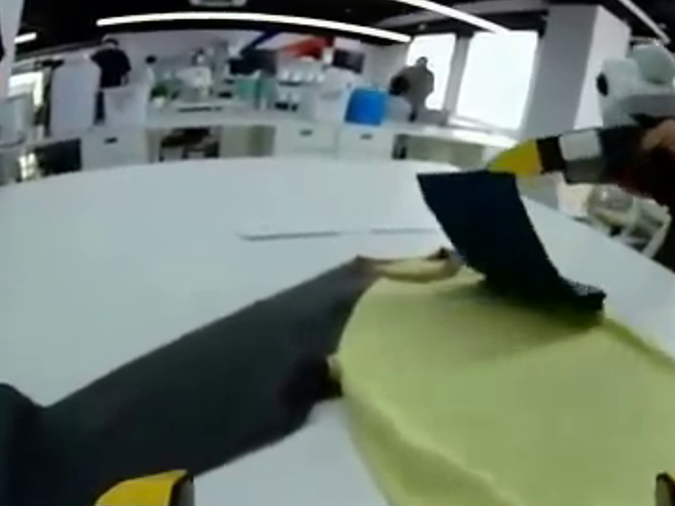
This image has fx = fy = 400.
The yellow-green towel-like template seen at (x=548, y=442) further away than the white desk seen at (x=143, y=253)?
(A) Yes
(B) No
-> B
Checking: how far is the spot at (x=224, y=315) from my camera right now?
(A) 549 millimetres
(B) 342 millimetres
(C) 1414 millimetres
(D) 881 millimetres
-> B
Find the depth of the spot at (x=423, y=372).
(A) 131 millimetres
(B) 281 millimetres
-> B
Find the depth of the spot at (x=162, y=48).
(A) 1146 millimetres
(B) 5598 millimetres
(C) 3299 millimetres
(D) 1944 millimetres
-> B
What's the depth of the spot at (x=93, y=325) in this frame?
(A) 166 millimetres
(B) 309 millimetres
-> B
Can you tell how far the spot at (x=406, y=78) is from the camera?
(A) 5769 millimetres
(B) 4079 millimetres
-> B
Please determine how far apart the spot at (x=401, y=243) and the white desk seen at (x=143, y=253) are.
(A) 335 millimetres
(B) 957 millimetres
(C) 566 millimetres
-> A
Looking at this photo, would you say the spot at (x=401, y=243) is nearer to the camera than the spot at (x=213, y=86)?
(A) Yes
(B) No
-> A
